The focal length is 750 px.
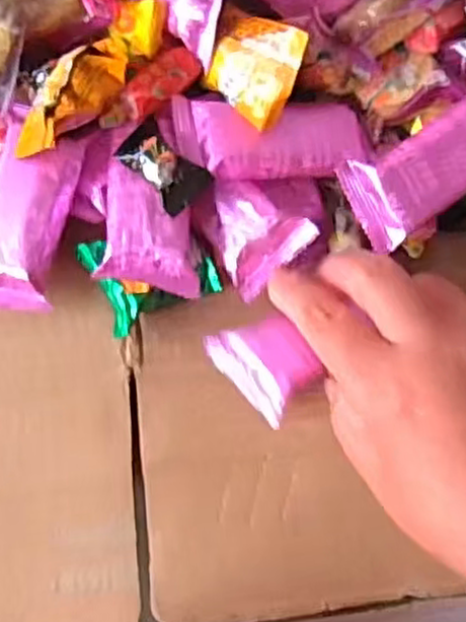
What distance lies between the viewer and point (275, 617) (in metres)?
0.357

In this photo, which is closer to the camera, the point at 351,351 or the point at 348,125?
the point at 351,351

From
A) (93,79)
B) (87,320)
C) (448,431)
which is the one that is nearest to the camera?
(448,431)

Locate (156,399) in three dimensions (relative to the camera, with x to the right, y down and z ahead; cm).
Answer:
(-3.5, 4.0, 35.1)

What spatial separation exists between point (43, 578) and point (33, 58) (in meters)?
0.240

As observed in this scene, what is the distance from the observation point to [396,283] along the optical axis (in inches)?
11.73

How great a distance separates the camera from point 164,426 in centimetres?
35.1

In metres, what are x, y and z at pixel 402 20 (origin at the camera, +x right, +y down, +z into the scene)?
(0.078, -0.133, 0.337)

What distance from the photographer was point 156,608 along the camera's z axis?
351 millimetres

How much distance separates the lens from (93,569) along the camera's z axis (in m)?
0.351

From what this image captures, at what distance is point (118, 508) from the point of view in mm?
350

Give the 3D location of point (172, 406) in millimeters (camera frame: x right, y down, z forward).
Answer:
(-28, 44, 352)

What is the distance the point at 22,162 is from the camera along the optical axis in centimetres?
33.3

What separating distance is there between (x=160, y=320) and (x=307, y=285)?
0.077m

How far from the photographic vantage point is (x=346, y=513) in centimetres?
35.7

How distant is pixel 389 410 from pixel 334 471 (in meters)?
0.079

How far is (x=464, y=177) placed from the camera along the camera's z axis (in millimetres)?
335

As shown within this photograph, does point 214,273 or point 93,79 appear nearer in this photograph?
point 93,79

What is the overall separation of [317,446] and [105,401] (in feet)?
0.328

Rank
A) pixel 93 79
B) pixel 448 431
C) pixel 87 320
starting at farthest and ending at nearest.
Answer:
pixel 87 320
pixel 93 79
pixel 448 431

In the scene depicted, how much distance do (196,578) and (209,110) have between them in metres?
0.214

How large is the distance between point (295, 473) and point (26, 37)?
0.782 feet
